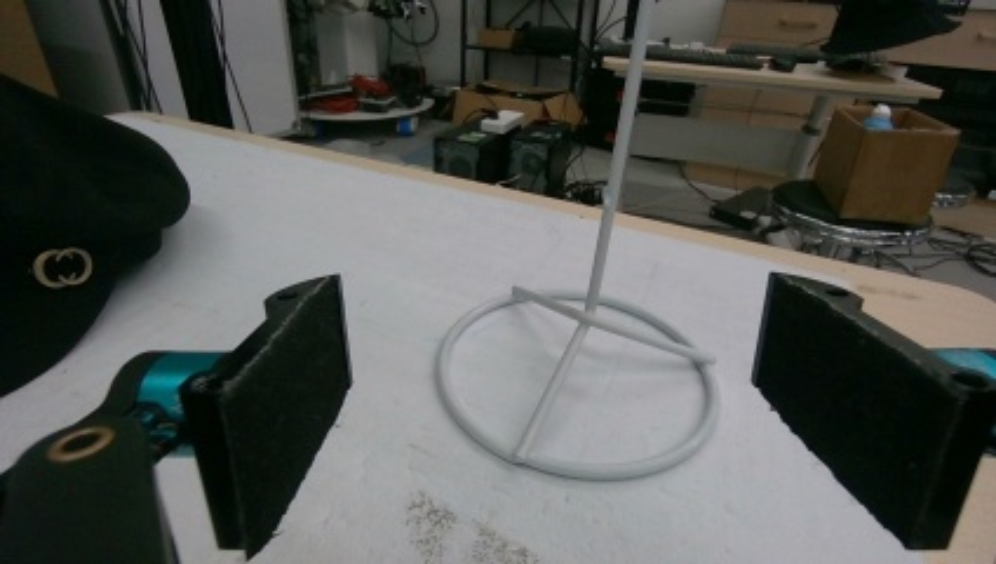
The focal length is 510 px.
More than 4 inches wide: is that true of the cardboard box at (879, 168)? yes
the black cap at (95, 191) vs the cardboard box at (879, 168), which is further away the cardboard box
